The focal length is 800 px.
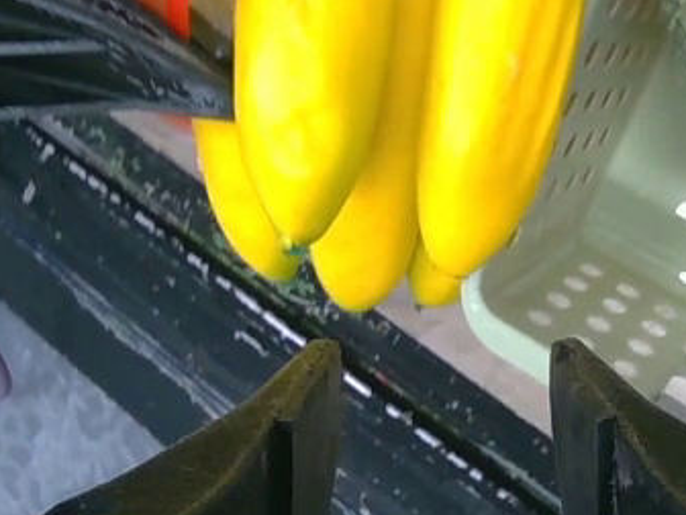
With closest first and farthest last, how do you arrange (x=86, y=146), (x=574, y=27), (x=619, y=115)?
(x=574, y=27), (x=619, y=115), (x=86, y=146)

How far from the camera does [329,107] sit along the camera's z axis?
0.584ft

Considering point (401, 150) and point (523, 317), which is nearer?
point (401, 150)

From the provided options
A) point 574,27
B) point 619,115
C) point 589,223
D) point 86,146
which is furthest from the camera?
point 86,146

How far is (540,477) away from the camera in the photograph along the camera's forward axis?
334 millimetres

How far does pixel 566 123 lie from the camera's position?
230 millimetres

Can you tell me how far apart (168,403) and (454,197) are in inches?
11.38

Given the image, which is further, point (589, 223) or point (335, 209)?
point (589, 223)

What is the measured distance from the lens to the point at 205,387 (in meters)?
0.42

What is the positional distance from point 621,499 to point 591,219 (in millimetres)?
221

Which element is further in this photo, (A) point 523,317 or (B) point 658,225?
(B) point 658,225

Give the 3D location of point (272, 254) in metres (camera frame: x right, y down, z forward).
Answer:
(-0.020, -0.001, 0.237)

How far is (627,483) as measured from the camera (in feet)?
0.26

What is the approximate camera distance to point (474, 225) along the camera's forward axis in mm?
199

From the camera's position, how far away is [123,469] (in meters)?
0.48

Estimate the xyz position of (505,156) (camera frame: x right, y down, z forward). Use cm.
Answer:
(3.9, -2.4, 19.0)

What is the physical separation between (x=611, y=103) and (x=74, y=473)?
15.68 inches

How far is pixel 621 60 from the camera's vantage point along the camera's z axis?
235 mm

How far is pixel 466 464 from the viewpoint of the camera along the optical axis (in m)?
0.35

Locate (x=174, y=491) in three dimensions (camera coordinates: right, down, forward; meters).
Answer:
(-0.016, 0.023, 0.081)

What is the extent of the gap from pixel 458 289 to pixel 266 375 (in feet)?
0.61

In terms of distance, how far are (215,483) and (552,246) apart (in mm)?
206
